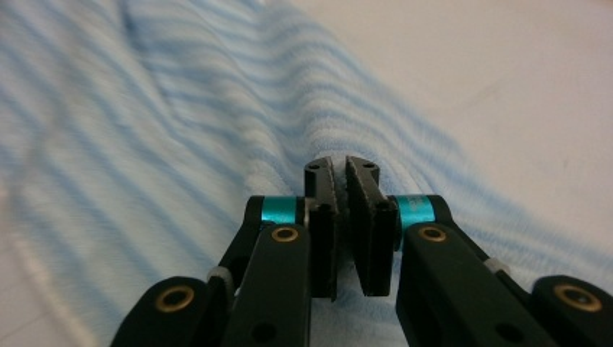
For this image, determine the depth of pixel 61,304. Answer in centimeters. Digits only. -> 12.5
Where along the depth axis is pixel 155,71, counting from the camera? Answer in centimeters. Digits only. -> 20.6
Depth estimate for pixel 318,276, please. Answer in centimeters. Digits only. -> 8.1
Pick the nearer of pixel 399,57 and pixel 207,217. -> pixel 207,217
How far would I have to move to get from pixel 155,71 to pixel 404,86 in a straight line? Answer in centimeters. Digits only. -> 16.3
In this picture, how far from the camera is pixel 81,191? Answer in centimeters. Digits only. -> 15.6
